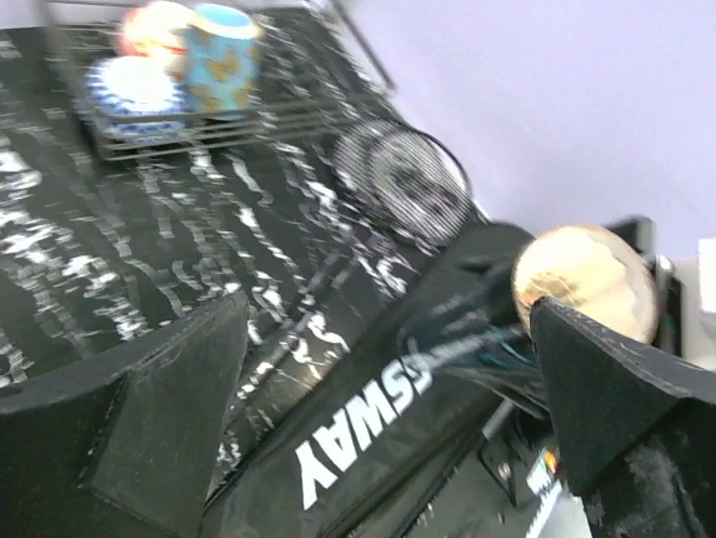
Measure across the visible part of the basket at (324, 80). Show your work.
Real size ≈ 52.3 cm
Opposite edges: (48, 46), (391, 91)
Size in pixels = √((391 − 48)² + (91 − 46)²) = 346 px
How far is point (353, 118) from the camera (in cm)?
81.1
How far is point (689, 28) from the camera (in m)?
0.63
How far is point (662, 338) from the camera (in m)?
0.25
